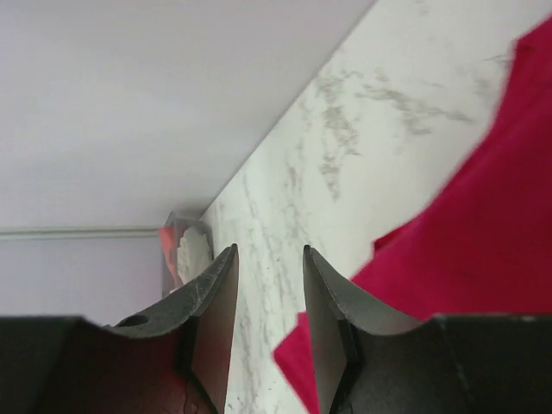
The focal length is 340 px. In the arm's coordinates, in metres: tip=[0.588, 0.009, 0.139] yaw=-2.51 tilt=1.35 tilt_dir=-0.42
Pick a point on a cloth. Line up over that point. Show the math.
Cloth: pixel (474, 254)
Where the gripper would land: (401, 254)
Offset right in the image ≈ 0.029 m
Offset up in the image ≈ 0.000 m
Image right, in the arm's axes = (cos(yaw), sin(yaw)) = (cos(-2.51), sin(-2.51)) = (-0.807, -0.590)
Image up, in the arm's axes = (-sin(yaw), cos(yaw)) = (0.590, -0.807)
Move = offset right × image right + offset up × image up = 0.029 × (-0.807, -0.590) + 0.000 × (0.590, -0.807) = (-0.023, -0.017) m
Goal = tip + move = (0.588, 0.009) + (-0.023, -0.017) = (0.565, -0.008) m
Distance to move = √((-0.023)² + (-0.017)²) = 0.029 m
Lined up before the move (within 0.02 m)? 0.029 ≥ 0.02, so no
